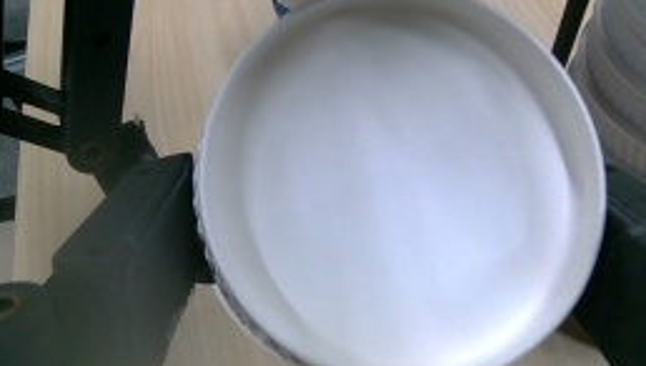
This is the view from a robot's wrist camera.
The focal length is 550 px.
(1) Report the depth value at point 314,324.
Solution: Roughly 7.1 cm
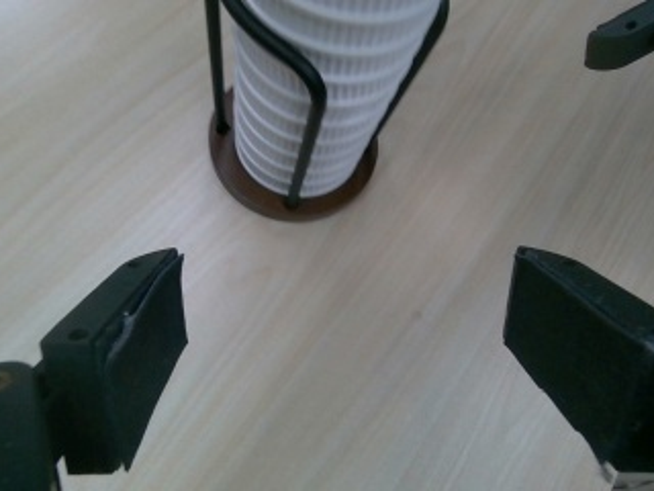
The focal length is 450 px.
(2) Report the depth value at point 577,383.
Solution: Roughly 7.6 cm
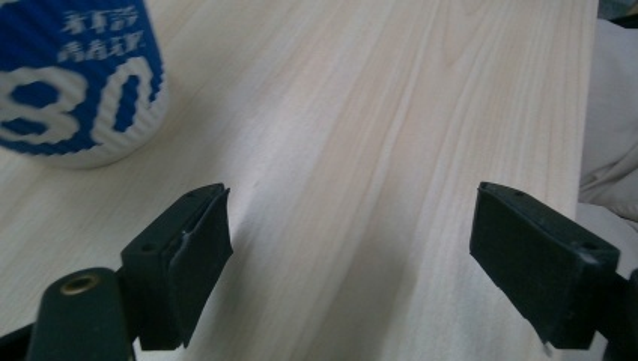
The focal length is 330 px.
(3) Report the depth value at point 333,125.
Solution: Roughly 13.7 cm
